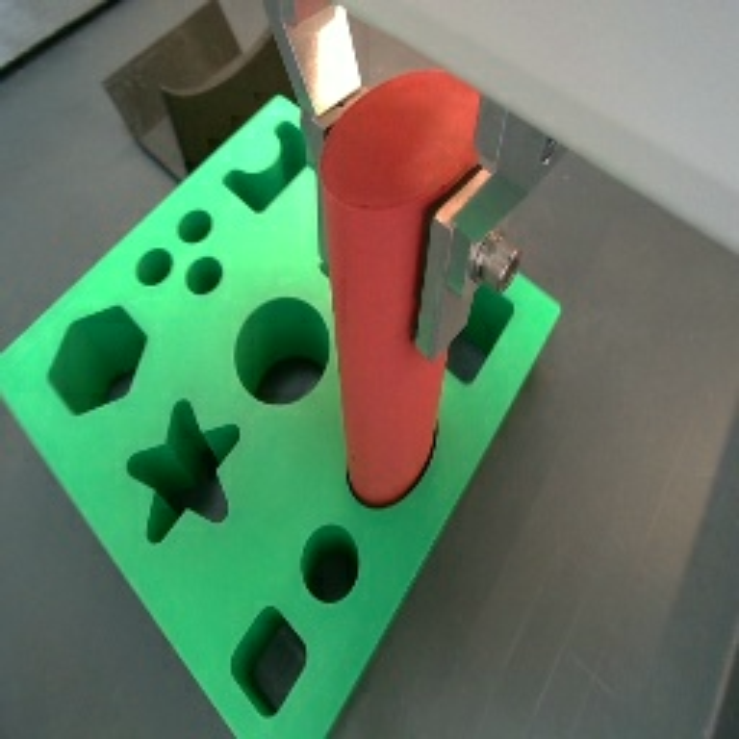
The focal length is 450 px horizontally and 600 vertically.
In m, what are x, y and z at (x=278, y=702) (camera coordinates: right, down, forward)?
(-0.042, 0.126, 0.229)

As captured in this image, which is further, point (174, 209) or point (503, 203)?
point (174, 209)

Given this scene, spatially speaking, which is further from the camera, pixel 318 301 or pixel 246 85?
pixel 246 85

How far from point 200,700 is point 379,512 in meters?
0.120

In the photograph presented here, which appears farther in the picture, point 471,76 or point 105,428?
point 105,428

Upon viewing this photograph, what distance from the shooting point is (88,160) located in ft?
1.236

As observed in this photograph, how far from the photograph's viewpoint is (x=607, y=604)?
9.75 inches

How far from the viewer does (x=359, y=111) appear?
0.419 ft

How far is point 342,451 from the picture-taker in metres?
0.228

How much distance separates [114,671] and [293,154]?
27.1 centimetres

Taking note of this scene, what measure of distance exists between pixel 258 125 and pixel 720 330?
343 millimetres

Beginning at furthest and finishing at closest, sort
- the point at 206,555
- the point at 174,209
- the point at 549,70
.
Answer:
the point at 174,209 > the point at 206,555 > the point at 549,70

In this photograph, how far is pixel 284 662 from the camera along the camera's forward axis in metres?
0.235

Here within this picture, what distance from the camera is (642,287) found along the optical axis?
32.9 centimetres

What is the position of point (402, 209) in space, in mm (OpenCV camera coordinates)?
(10, -30, 111)

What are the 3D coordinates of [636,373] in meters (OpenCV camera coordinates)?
(0.186, 0.001, 0.302)

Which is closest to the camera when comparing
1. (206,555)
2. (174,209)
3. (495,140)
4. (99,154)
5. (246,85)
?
(495,140)

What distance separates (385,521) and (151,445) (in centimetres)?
12.1

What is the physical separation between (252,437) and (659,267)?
1.019 feet

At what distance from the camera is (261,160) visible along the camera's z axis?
12.03 inches

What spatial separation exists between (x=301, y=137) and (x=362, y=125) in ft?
0.708

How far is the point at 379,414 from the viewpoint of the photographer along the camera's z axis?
167 mm

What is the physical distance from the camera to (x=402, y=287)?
0.420 feet
